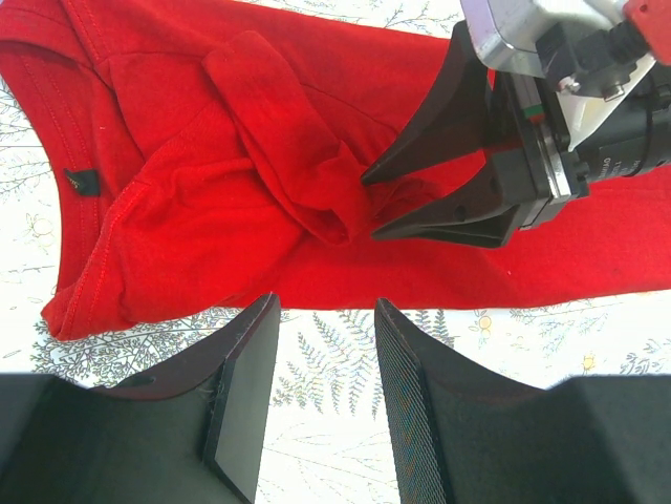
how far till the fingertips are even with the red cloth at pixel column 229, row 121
About 15.5 centimetres.
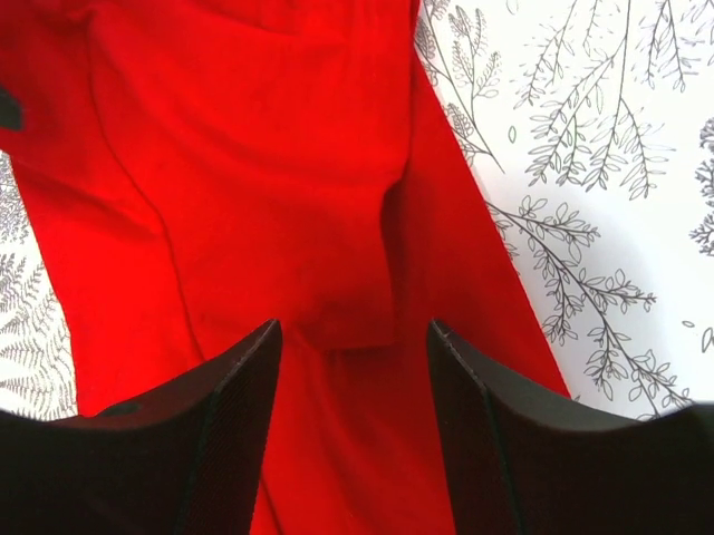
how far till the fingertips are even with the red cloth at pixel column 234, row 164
About 7.1 centimetres.
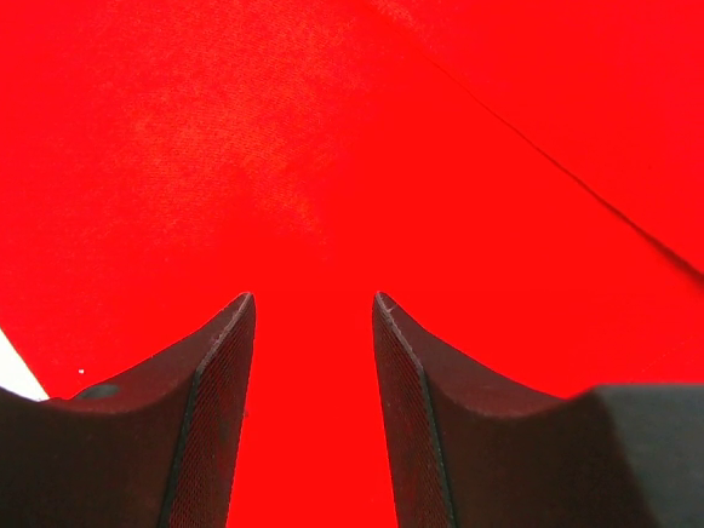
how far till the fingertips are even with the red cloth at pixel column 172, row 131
About 11.3 centimetres.
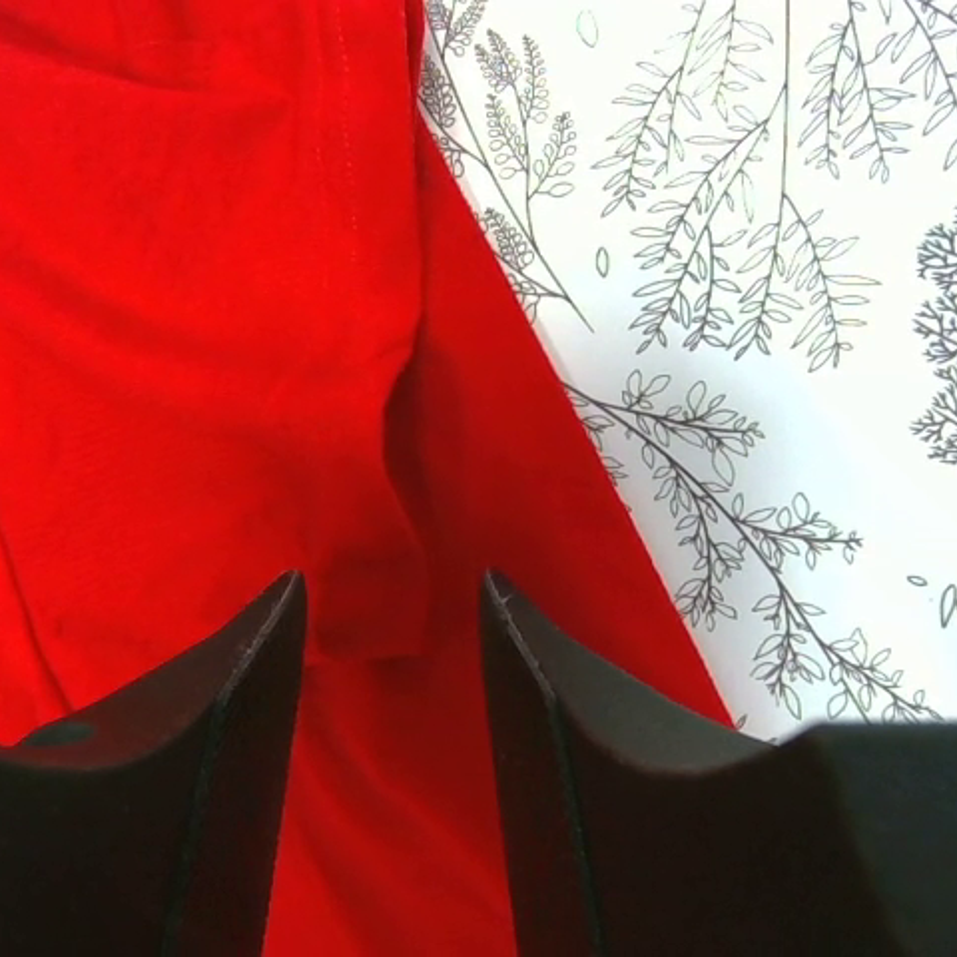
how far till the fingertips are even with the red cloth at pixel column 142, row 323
About 5.8 centimetres.
